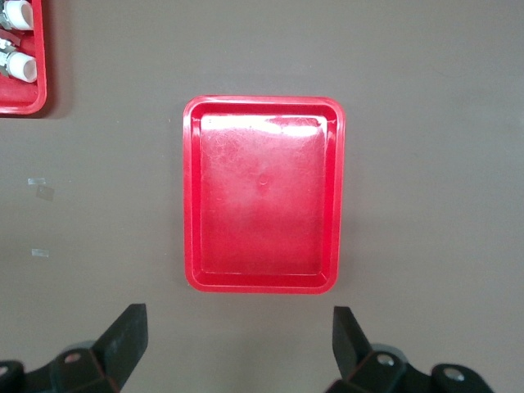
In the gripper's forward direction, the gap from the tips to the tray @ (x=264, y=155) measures 39.6cm.
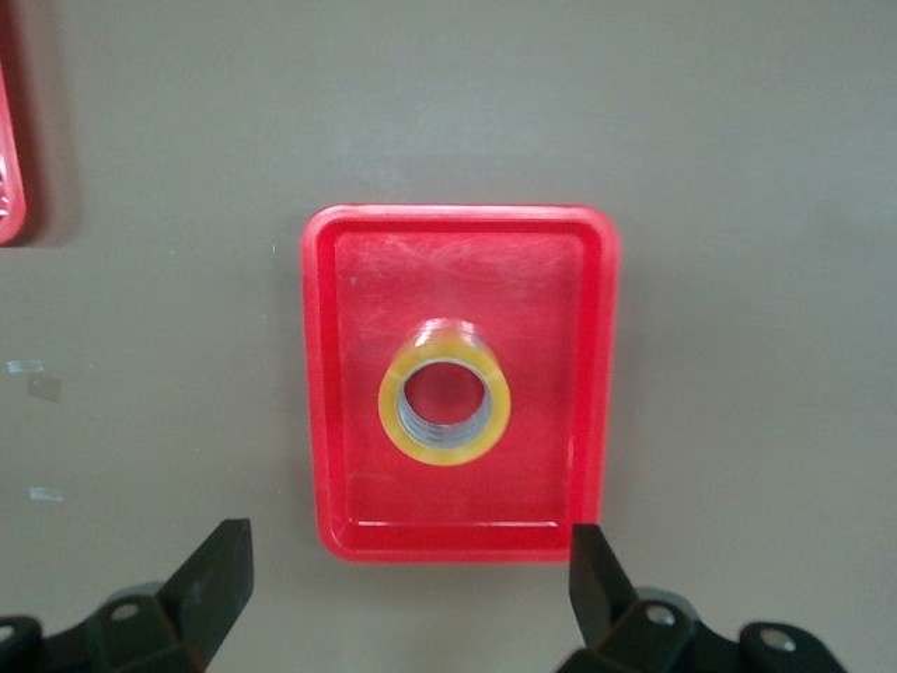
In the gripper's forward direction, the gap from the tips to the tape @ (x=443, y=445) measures 30.1cm.
